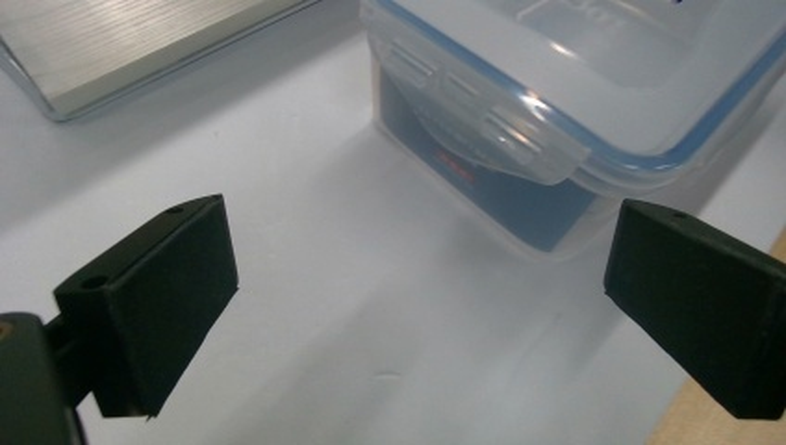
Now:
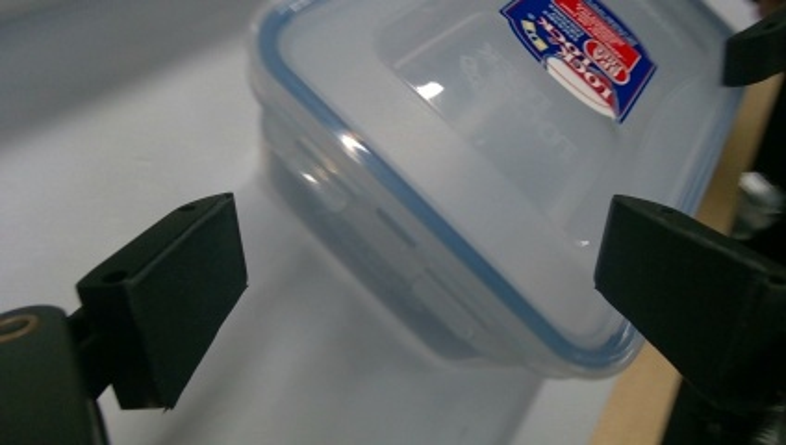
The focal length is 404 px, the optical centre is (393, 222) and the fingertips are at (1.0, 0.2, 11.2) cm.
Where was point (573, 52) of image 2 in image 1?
out of view
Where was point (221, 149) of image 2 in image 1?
[347, 106]
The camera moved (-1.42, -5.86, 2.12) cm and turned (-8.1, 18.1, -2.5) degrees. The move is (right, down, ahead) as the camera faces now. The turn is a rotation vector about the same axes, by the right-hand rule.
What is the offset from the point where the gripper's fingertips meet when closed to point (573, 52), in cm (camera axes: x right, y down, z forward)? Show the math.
Match in image 1: out of view, so can't triangulate
Depth ≈ 14.2 cm
Right of the camera = (x - centre x) · depth / focal length = (573 - 393) · 14.2 / 404 = 6.3 cm
Down from the camera = (y - centre y) · depth / focal length = (52 - 222) · 14.2 / 404 = -6.0 cm
Offset = (right, down, depth) - fingertips = (6.3, -6.0, 14.2) - (1.0, 0.2, 11.2) = (5.3, -6.2, 3.0) cm
If I closed now, would that point be between the fingertips? no
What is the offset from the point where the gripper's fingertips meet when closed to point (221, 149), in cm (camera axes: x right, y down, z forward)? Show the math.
Match in image 1: (347, 106)
Lens distortion: small
With the camera's turn undone = (347, 106) rotated by (8.1, -18.1, 2.5) degrees = (209, 21)
Shift in y = 21 - 149 = -128 px
Pixels from centre = 21 - 222 = -201 px
Depth = (focal length · move down - pixels from centre · move ahead) / shift = (404 · (-5.86) - (-201) · 2.12) / (-128) = (-2367.44 - (-426.12)) / (-128) = -1941.32 / (-128) = 15.2 cm
Right of the camera = (x - centre x) · depth / focal length = (221 - 393) · 15.2 / 404 = -6.5 cm
Down from the camera = (y - centre y) · depth / focal length = (149 - 222) · 15.2 / 404 = -2.7 cm
Offset = (right, down, depth) - fingertips = (-6.5, -2.7, 15.2) - (1.0, 0.2, 11.2) = (-7.5, -2.9, 4.0) cm
If I closed now, would that point be between the fingertips? no
